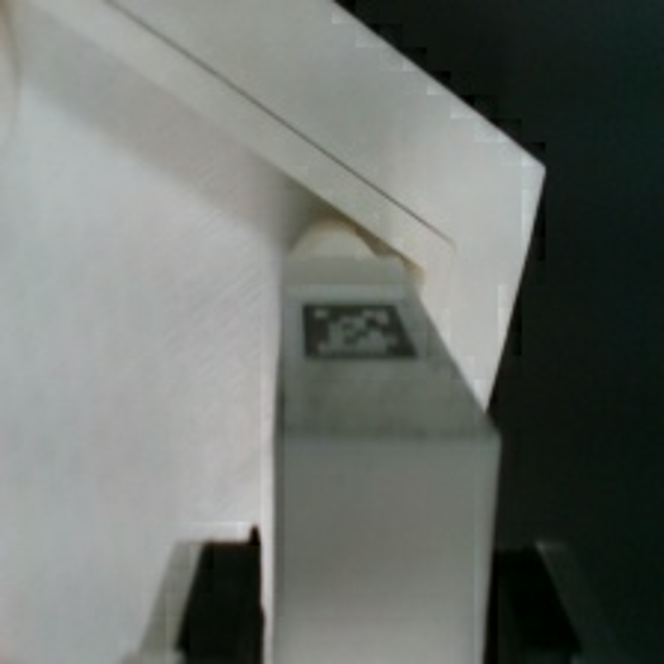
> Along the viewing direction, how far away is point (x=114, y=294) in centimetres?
Depth: 14.5 cm.
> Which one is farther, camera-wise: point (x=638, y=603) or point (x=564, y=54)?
Point (x=638, y=603) sits farther back.
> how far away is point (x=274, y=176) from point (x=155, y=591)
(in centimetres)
Close to 8.9 cm.
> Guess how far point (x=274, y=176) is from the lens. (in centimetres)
Approximately 14.6 cm.
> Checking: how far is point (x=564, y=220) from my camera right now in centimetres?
It's 16.2 cm away.
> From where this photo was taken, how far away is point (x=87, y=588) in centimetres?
I'd estimate 15.7 cm.
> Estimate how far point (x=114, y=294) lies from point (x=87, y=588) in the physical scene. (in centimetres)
Just about 5.8 cm.
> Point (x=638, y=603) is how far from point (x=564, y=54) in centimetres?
Somewhere around 12.7 cm.
